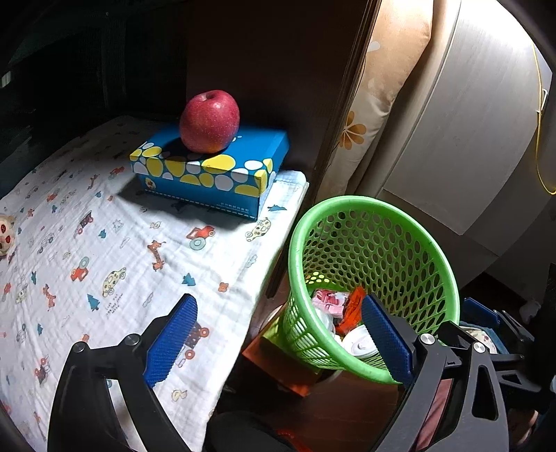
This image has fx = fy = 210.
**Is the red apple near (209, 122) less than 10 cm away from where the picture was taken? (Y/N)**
N

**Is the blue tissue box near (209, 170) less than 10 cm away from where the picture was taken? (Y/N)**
N

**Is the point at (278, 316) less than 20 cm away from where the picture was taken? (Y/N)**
N

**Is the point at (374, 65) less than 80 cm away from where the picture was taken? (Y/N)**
Y

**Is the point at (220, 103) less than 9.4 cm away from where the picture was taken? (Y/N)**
N

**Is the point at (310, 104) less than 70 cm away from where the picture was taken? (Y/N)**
Y

